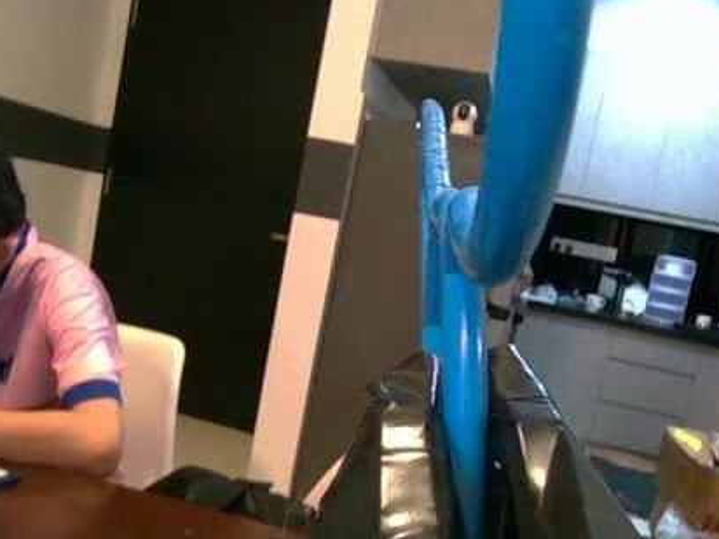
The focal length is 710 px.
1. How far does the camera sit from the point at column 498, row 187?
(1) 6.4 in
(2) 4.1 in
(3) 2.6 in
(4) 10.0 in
(3) 2.6 in
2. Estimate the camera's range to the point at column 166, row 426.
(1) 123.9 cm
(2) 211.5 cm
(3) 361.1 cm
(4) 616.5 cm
(1) 123.9 cm
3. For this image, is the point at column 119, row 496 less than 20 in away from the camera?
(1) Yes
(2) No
(2) No
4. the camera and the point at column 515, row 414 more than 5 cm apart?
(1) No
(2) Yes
(2) Yes
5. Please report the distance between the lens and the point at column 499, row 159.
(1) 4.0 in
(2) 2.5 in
(2) 2.5 in
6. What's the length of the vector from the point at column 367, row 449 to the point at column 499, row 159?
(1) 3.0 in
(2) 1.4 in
(2) 1.4 in
